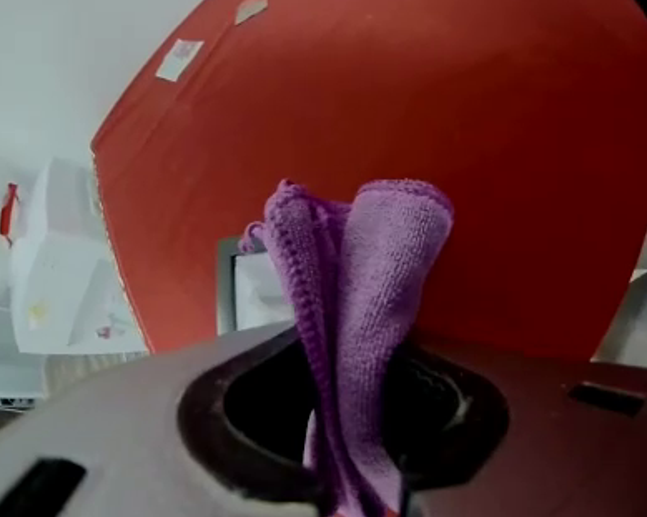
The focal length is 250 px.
<question>does the camera sit more than 5 centimetres from the cloth at (365, 256)
A: No
B: Yes</question>
<answer>B</answer>
<question>what depth is the spot at (488, 45) at
A: 13 centimetres
B: 27 centimetres</question>
<answer>A</answer>
<question>Given the spot at (125, 39) and the spot at (391, 333), return the one closer to the camera.
A: the spot at (391, 333)
B: the spot at (125, 39)</question>
<answer>A</answer>
<question>the camera and the spot at (358, 162) more than 6.8 centimetres apart?
A: Yes
B: No</question>
<answer>A</answer>
<question>depth from camera for the spot at (198, 328)
A: 43 centimetres
B: 21 centimetres
C: 10 centimetres</question>
<answer>B</answer>
<question>Looking at this photo, what's the depth of the spot at (268, 173)?
A: 13 centimetres
B: 43 centimetres
C: 29 centimetres
D: 20 centimetres</question>
<answer>D</answer>
<question>Check: the spot at (370, 15) nearer than 8.9 centimetres to camera?
A: No
B: Yes</question>
<answer>A</answer>
<question>If you stretched a string from the spot at (488, 45) straight to the cloth at (365, 256), how long would it be?
A: 10 centimetres
B: 20 centimetres</question>
<answer>B</answer>
